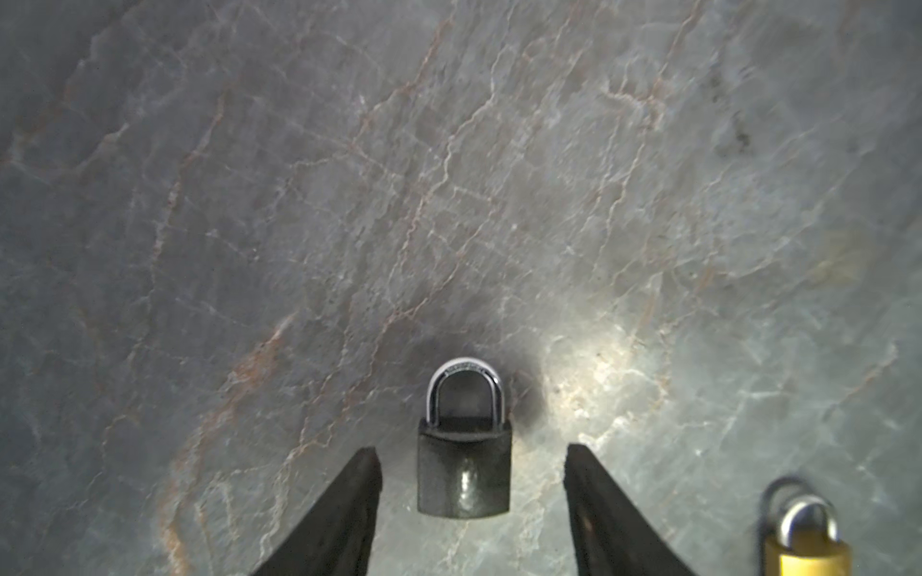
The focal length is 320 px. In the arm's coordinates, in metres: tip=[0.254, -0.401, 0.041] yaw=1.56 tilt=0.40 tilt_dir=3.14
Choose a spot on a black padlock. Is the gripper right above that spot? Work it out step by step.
Black padlock: pixel (466, 445)
Going straight down, the gripper lands at: (464, 448)
Offset right in the image ≈ 0.000 m
Offset up in the image ≈ 0.001 m
Image right, in the arm's axes = (cos(yaw), sin(yaw)) = (cos(1.56), sin(1.56)) = (0.011, 1.000)
Image up, in the arm's axes = (-sin(yaw), cos(yaw)) = (-1.000, 0.011)
Move = offset right × image right + offset up × image up = 0.000 × (0.011, 1.000) + 0.001 × (-1.000, 0.011) = (-0.001, 0.000) m
New position = tip + move = (0.254, -0.401) + (-0.001, 0.000) = (0.253, -0.401) m
Length of the move = √((-0.001)² + 0.000²) = 0.001 m
Lined up (within 0.02 m)? 0.001 < 0.02, so yes
